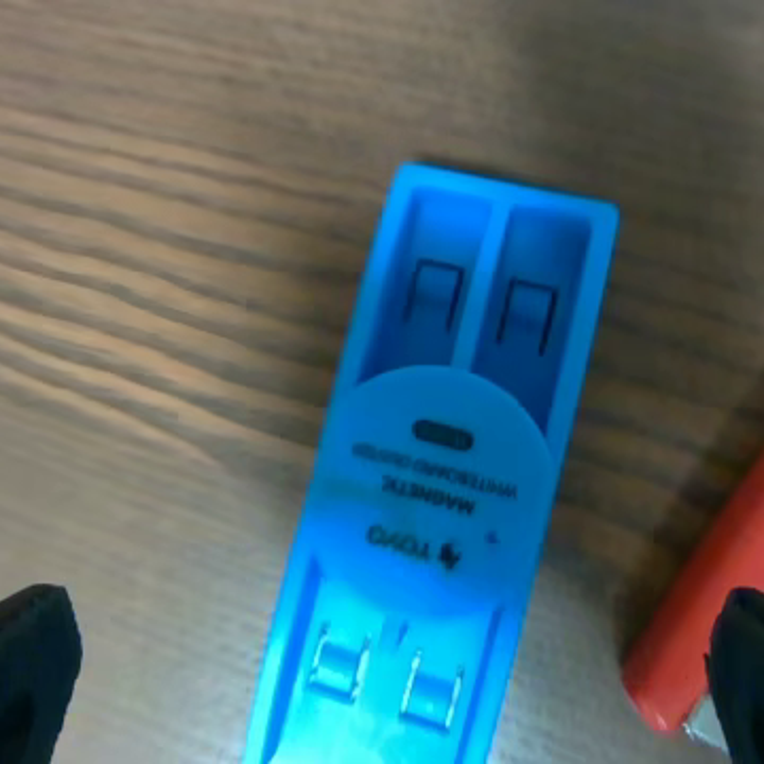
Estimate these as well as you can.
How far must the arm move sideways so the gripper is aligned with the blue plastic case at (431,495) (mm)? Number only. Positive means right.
10
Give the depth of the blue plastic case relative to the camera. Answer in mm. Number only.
143
